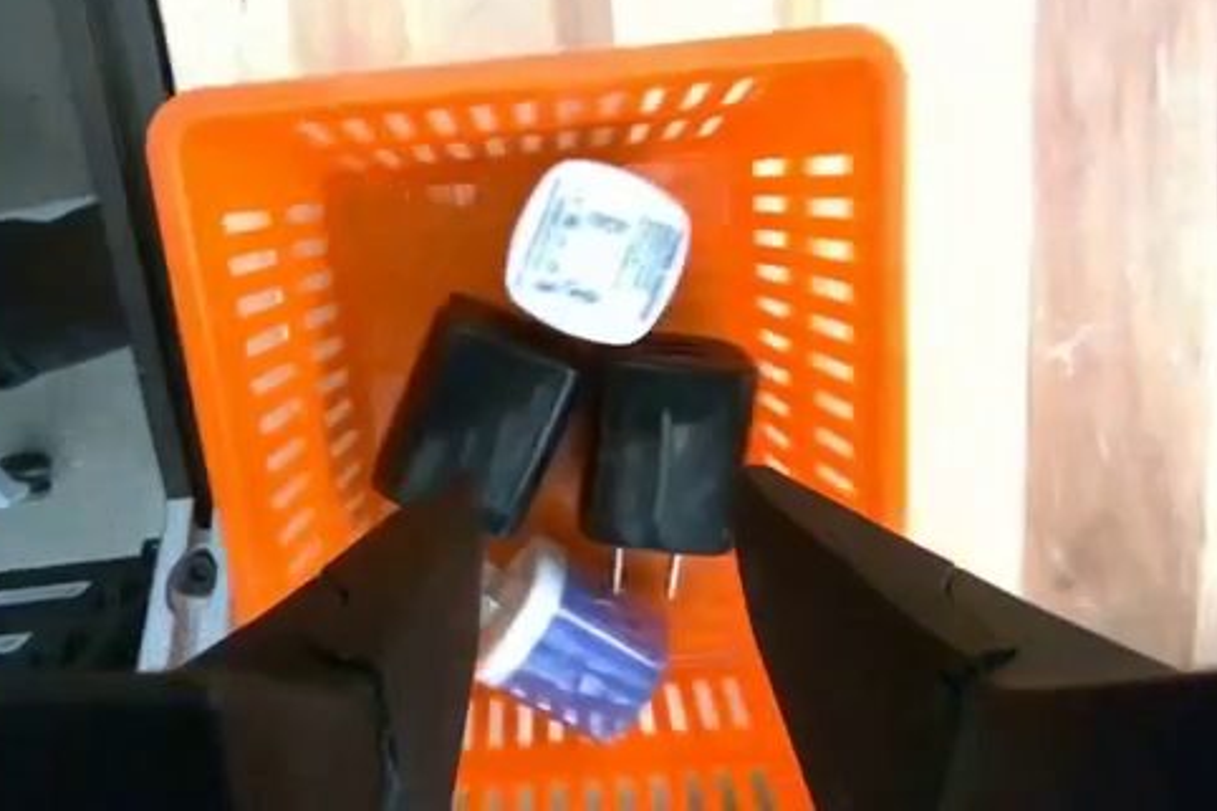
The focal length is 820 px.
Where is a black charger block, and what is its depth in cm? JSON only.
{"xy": [677, 380], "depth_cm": 15.4}
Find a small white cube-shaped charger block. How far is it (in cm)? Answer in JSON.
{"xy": [599, 231], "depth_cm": 14.7}
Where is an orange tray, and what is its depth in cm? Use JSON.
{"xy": [342, 183], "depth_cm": 17.3}
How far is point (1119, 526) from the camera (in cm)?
20.0
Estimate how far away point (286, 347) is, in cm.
15.3
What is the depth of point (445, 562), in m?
0.078
